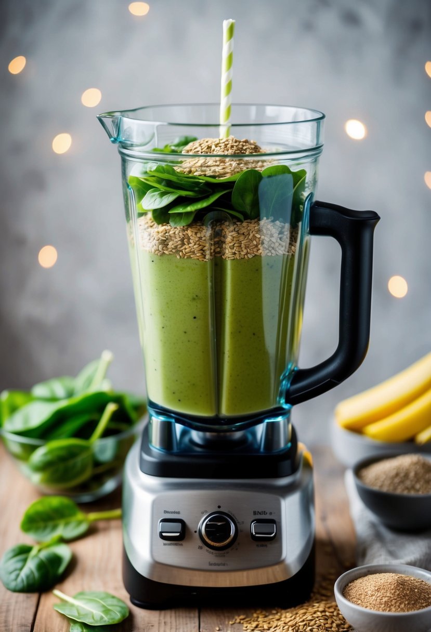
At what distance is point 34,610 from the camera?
0.75 meters

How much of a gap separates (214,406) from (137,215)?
23 centimetres

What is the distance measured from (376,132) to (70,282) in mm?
577

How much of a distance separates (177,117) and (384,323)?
0.53 meters

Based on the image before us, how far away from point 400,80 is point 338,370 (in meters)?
0.55

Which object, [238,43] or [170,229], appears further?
[238,43]

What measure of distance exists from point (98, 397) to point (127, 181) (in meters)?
0.40

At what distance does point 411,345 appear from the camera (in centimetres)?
113

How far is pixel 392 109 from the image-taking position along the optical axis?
3.39ft

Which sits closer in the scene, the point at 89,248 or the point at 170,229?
the point at 170,229

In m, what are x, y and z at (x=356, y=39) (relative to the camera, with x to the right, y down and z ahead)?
(0.22, -0.43, 1.01)

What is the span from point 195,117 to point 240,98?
0.24m

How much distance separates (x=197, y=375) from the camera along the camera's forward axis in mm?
717

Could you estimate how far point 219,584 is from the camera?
712 mm

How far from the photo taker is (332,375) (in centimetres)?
72

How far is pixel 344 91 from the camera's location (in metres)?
1.03

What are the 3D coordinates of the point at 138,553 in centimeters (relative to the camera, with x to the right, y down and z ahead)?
(-9, 27, 73)

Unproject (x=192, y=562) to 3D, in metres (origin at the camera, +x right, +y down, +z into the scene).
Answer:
(-0.03, 0.27, 0.71)

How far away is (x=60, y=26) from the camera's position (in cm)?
102

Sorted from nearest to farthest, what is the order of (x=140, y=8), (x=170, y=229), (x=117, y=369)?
(x=170, y=229), (x=140, y=8), (x=117, y=369)

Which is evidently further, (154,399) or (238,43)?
(238,43)

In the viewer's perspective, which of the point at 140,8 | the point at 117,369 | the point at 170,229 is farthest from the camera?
the point at 117,369

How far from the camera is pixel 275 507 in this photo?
2.35 ft
